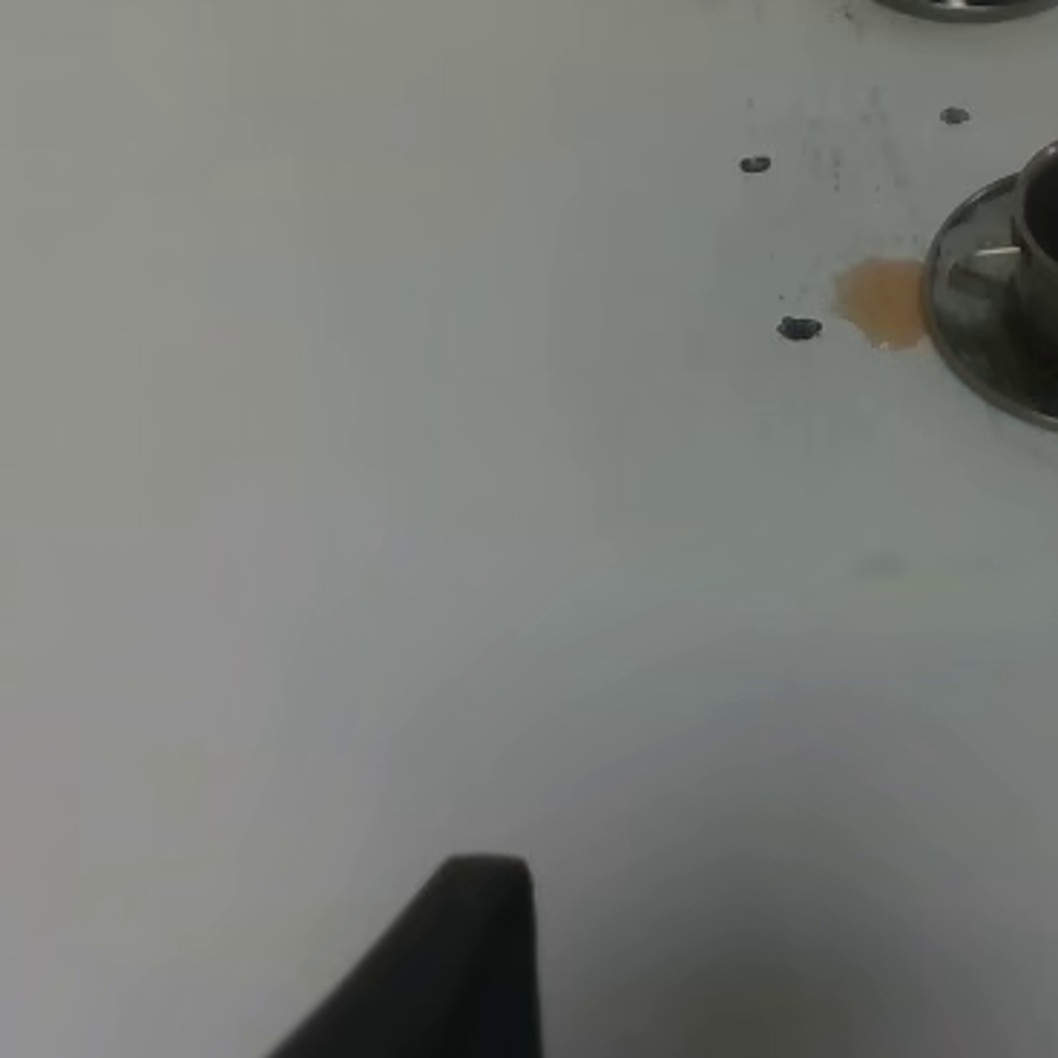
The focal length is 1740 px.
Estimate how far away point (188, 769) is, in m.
0.377
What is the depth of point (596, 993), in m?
0.351
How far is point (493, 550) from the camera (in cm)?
41.1
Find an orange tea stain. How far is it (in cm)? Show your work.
Position in the image: (881, 294)
Endpoints: (838, 304), (921, 304)
Apparent span = 921 - 838 = 83 px
Physical span: about 2.2 cm
Depth = focal length * physical span / apparent span = 1740 * 2.2 / 83 = 46.1 cm
